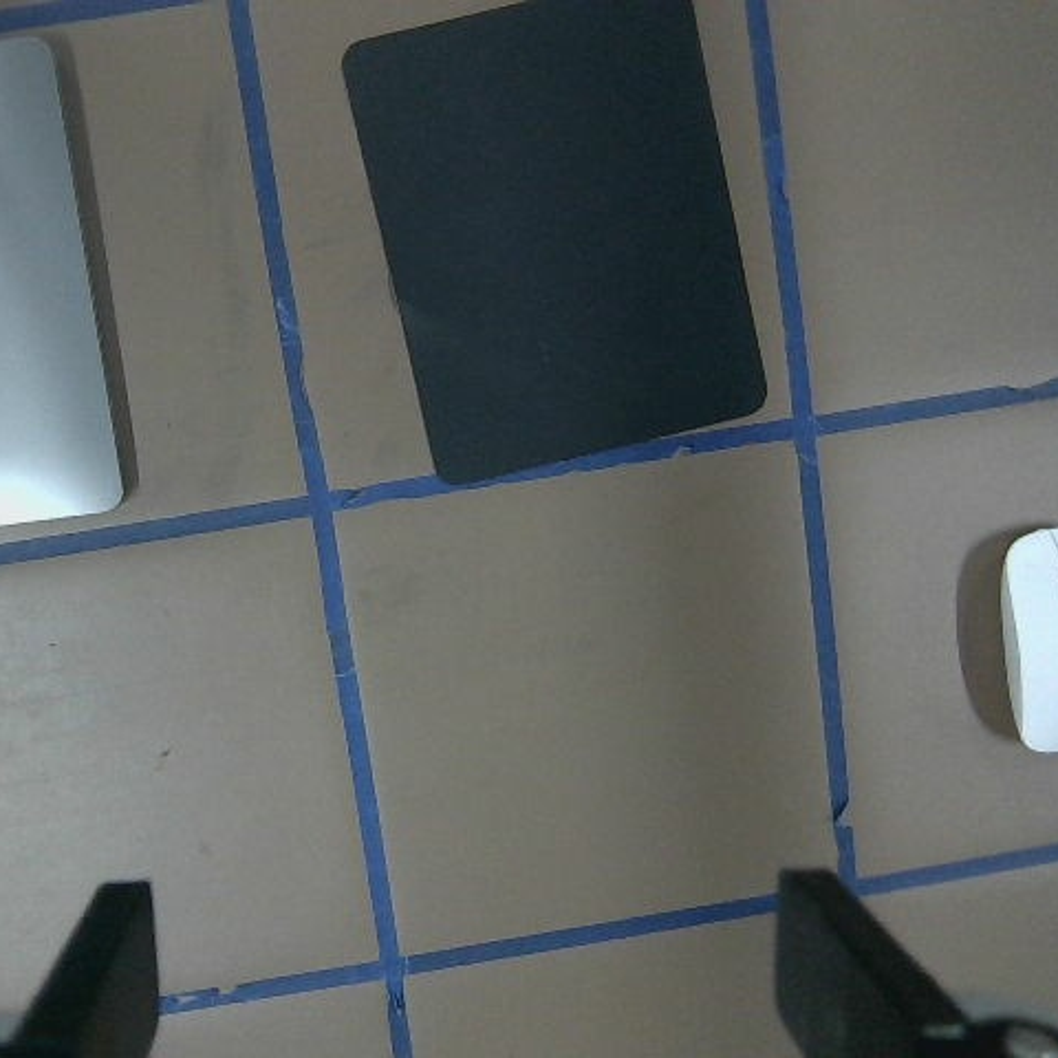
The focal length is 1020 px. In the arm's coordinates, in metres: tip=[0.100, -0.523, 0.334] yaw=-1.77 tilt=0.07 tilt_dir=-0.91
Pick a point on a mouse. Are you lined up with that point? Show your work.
Mouse: pixel (1043, 571)
Going straight down, the gripper lands at: (383, 618)
Error right in the image ≈ 0.317 m
Error up in the image ≈ 0.016 m
Image right, in the arm's axes = (cos(yaw), sin(yaw)) = (cos(-1.77), sin(-1.77)) = (-0.198, -0.980)
Image up, in the arm's axes = (-sin(yaw), cos(yaw)) = (0.980, -0.198)
Move = error right * image right + error up * image up = 0.317 * (-0.198, -0.980) + 0.016 * (0.980, -0.198) = (-0.047, -0.314) m
New position = tip + move = (0.100, -0.523) + (-0.047, -0.314) = (0.053, -0.837) m
Length of the move = sqrt((-0.047)^2 + (-0.314)^2) = 0.317 m
Lined up (within 0.02 m)? 0.317 >= 0.02, so no
